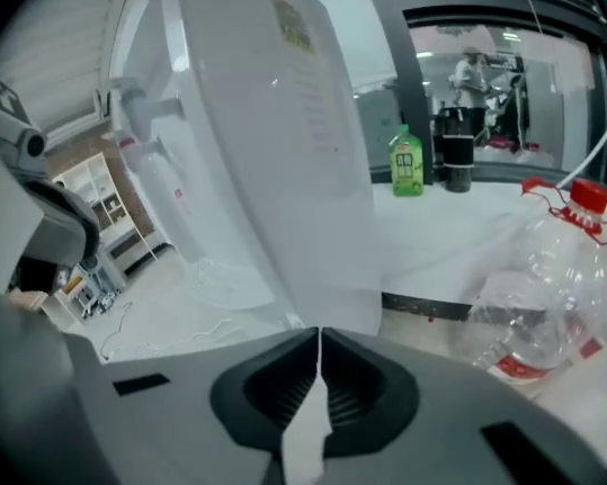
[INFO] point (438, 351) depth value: 372 millimeters
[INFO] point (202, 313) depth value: 872 millimeters
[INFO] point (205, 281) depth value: 270 millimeters
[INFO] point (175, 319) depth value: 887 millimeters
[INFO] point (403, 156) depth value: 388 millimeters
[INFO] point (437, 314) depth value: 445 millimeters
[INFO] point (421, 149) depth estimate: 411 millimeters
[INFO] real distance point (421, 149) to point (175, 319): 1473 millimeters
